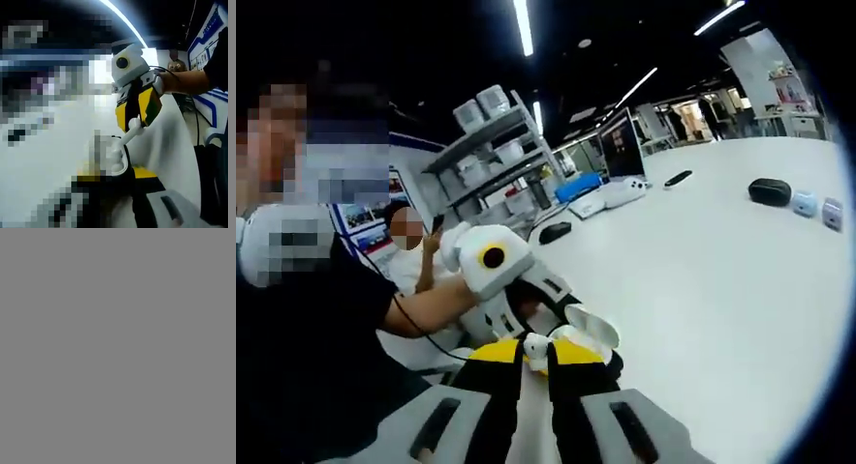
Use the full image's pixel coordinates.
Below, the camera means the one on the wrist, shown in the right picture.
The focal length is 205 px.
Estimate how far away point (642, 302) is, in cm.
19.1
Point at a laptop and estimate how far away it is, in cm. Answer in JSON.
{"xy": [616, 145], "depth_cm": 66.4}
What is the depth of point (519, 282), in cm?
22.1
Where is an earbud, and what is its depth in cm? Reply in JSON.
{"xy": [534, 348], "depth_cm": 11.2}
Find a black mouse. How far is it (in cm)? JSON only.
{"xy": [554, 232], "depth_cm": 55.1}
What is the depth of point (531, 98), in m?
3.188
